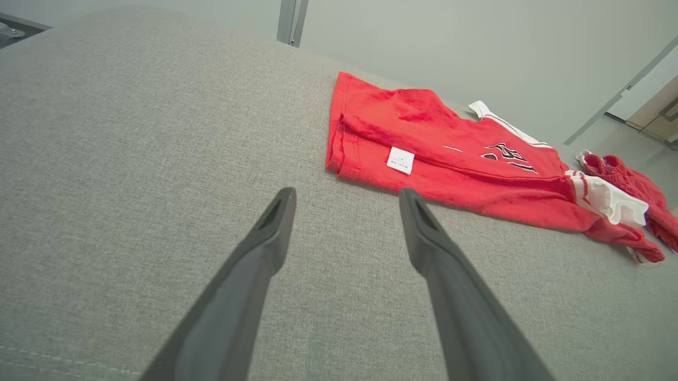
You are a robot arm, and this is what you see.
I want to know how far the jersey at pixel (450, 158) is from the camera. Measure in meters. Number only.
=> 0.280
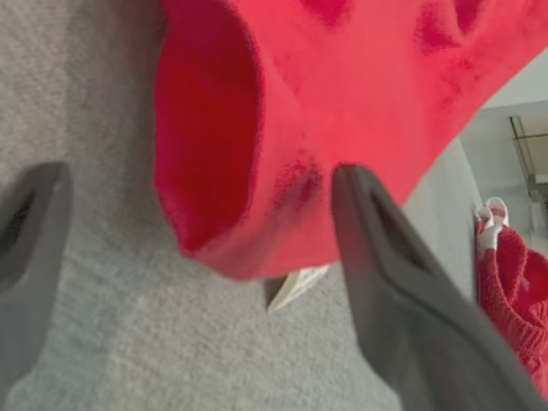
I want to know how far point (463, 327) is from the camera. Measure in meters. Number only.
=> 0.082
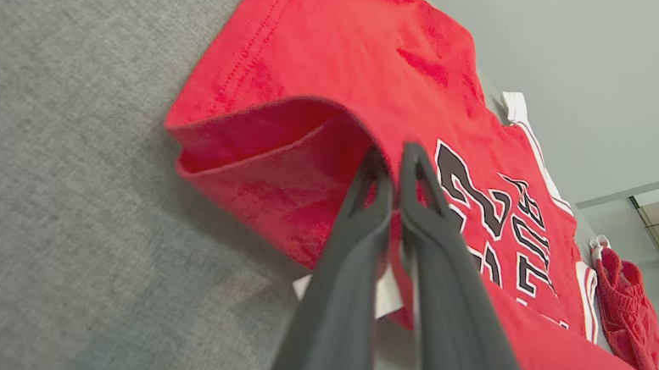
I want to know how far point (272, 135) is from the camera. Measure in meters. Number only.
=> 0.129
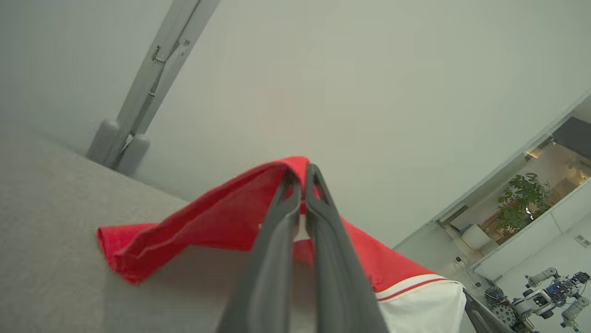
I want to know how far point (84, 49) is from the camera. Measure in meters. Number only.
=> 0.394
